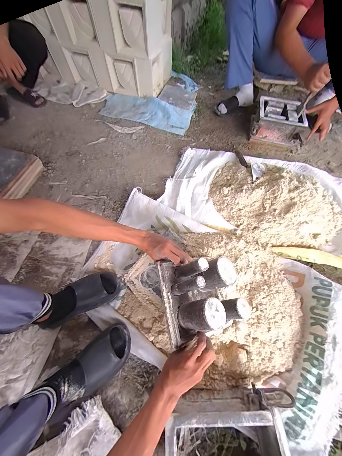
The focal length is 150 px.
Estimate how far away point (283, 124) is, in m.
0.830
